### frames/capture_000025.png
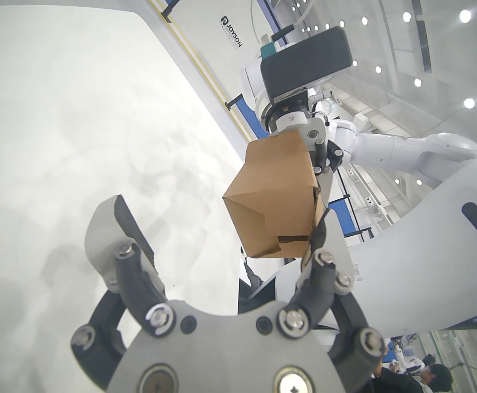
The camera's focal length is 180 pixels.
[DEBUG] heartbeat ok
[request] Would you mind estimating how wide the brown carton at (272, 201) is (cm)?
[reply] 7.7
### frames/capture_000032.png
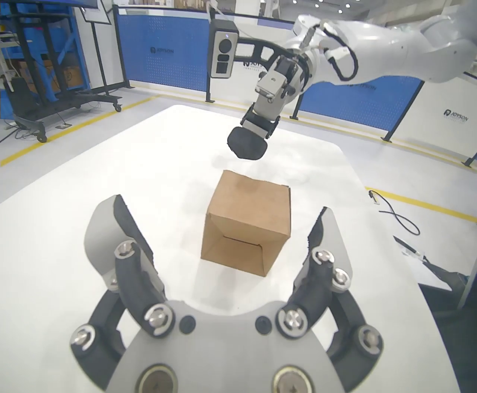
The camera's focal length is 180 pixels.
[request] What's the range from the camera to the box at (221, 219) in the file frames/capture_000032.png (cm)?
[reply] 16.3
